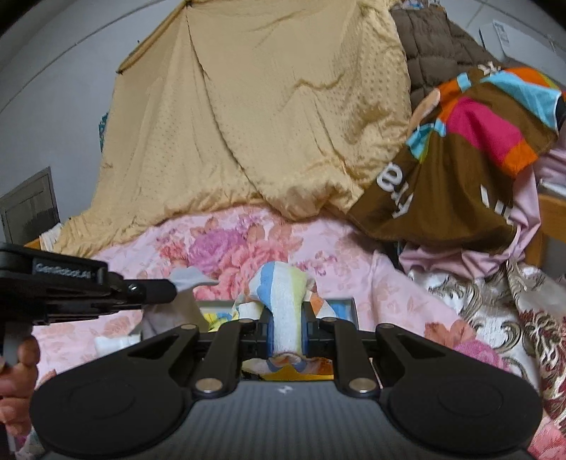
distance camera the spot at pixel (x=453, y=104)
34.0 centimeters
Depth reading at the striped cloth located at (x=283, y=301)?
12.7 centimeters
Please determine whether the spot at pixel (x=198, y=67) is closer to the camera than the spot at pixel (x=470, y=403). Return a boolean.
false
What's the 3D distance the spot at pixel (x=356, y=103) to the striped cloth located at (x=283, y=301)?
60.8 centimeters
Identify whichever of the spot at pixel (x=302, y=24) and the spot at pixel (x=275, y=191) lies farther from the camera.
the spot at pixel (x=302, y=24)
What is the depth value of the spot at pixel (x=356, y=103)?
56.8 centimeters
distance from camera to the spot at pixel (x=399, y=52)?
45.0 centimeters
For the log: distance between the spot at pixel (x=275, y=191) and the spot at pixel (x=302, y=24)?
76.7 centimeters
